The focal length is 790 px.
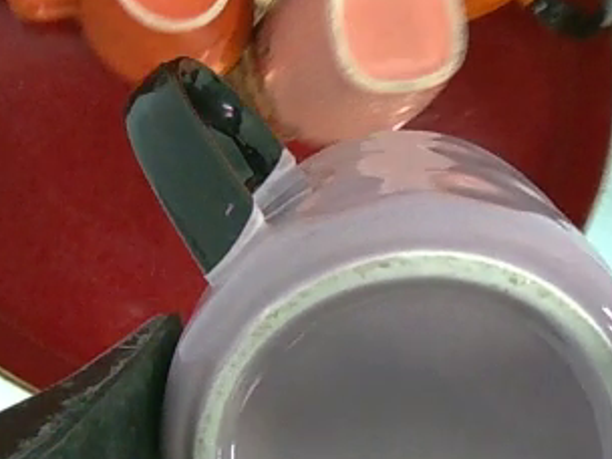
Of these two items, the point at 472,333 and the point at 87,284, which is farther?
the point at 87,284

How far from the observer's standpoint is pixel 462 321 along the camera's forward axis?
109 millimetres

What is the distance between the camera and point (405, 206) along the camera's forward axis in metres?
0.109

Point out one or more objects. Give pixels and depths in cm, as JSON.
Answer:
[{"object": "lilac mug", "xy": [417, 457], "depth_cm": 11.5}]

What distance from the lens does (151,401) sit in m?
0.122

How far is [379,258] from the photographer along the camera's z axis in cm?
10.5

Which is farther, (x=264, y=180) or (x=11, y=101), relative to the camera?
(x=11, y=101)

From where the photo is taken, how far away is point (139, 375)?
0.394 ft

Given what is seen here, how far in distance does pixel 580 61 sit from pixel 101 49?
0.198 metres

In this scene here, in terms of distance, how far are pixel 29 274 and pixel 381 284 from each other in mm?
229

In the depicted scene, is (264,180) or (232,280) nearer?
(232,280)

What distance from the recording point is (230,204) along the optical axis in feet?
0.454

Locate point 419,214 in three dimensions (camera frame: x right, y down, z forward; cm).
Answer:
(1.6, -0.2, 10.8)

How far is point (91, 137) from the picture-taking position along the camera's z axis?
0.309 metres

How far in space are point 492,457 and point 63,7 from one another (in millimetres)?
226

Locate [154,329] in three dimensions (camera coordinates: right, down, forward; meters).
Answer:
(-0.026, 0.017, 0.141)

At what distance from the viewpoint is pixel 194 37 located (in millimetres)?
263
